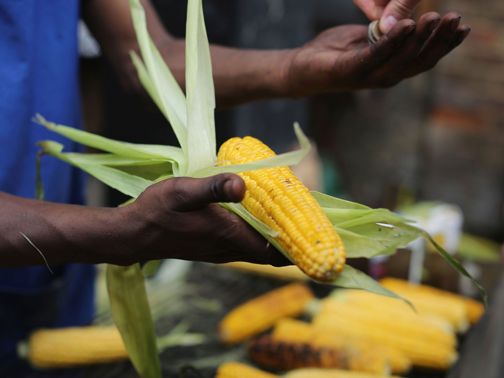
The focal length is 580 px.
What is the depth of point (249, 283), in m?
0.85
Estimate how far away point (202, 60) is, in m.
0.45
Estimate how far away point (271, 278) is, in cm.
86.6
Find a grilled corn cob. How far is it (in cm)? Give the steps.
Location: (389, 340)
Opposite edges: (315, 317), (455, 360)
Size in pixels = √((455 − 315)² + (360 − 317)²) = 146 px
Real size ≈ 17.0 cm
Depth = focal length × real size ÷ size in pixels = 580 × 17.0 ÷ 146 = 67.5 cm
